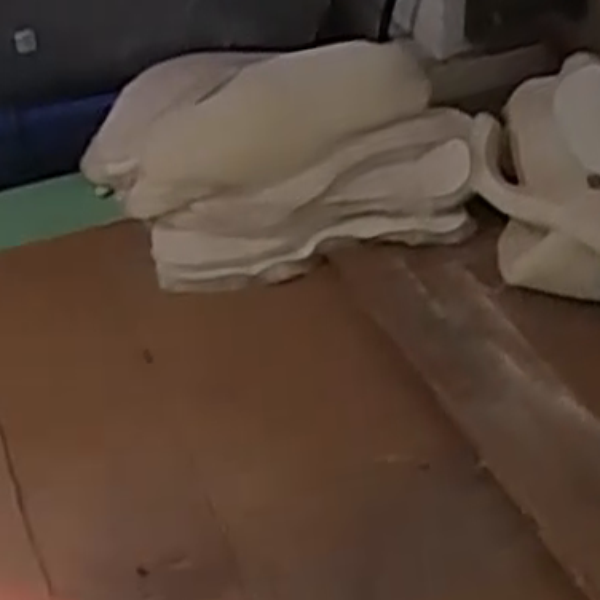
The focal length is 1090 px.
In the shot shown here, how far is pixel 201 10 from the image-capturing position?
1036 millimetres

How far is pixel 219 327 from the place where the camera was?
0.918 m

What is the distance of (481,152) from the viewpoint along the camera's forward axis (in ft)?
3.187

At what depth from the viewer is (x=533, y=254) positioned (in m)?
0.884

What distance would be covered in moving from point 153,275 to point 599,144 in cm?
40.2

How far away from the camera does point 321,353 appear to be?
0.870 metres

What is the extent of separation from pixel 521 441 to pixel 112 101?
22.02 inches

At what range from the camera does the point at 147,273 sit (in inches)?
38.27

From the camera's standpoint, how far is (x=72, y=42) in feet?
3.463

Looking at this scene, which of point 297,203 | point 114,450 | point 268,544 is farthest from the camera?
point 297,203

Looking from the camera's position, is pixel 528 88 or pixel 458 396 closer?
pixel 458 396

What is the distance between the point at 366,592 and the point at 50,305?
0.408 meters

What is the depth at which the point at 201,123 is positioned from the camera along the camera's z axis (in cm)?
98.6

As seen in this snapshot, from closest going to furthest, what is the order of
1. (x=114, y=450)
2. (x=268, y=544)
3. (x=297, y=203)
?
(x=268, y=544) < (x=114, y=450) < (x=297, y=203)

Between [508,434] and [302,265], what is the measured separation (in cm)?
25.5

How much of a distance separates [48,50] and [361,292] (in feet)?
1.363

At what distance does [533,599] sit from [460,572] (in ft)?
0.164

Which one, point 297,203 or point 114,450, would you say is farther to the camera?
point 297,203

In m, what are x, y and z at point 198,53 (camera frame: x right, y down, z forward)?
(-0.102, -0.248, 1.093)

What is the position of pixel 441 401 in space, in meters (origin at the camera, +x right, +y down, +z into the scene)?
(0.105, 0.076, 0.814)

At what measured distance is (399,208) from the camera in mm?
961

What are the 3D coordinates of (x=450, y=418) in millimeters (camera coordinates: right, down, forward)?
(111, 87, 801)

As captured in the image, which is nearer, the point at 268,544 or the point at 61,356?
the point at 268,544
